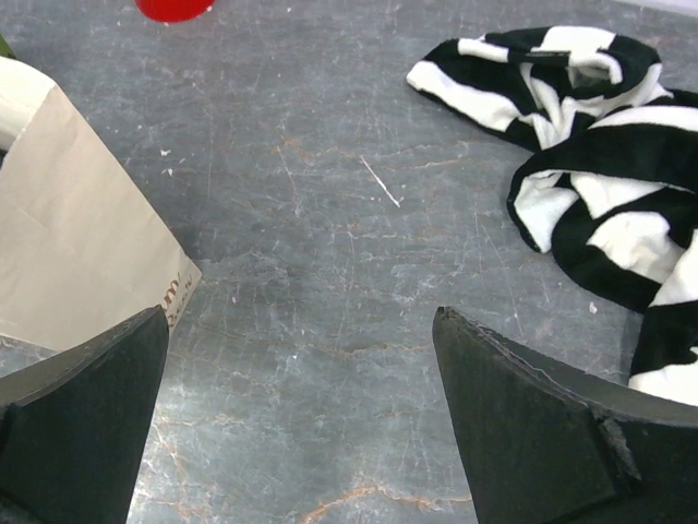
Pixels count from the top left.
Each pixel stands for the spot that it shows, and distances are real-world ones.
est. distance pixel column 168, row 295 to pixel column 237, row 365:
0.09 m.
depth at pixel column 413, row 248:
0.47 m.
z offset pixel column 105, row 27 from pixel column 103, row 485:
0.45 m.
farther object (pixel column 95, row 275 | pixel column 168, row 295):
Pixel column 168, row 295.
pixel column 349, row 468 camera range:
0.40 m.
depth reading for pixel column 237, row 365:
0.42 m.
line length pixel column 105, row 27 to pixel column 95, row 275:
0.42 m.
